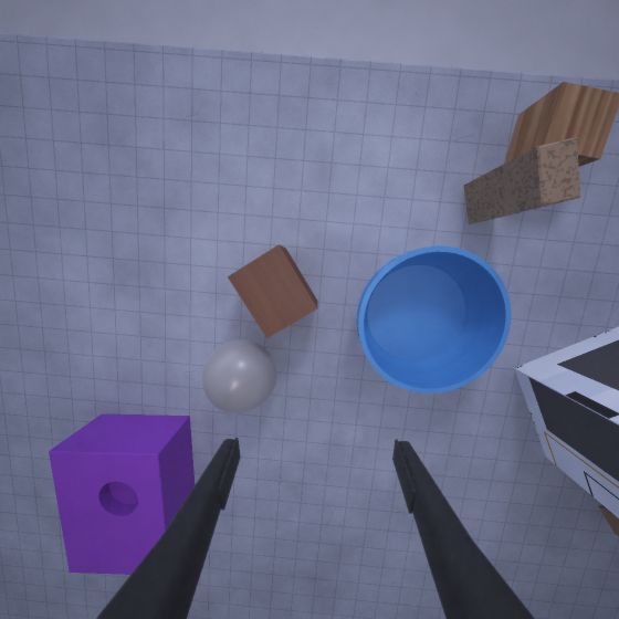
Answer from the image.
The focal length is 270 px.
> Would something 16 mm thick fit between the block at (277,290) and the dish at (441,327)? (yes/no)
Yes.
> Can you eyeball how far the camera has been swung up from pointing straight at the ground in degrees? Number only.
10
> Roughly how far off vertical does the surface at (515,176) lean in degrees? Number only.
0
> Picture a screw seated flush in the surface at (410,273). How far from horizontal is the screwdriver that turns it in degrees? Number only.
90
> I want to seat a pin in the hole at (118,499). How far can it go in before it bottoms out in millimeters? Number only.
10
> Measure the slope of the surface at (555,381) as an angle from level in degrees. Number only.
90
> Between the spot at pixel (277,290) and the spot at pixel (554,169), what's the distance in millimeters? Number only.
155
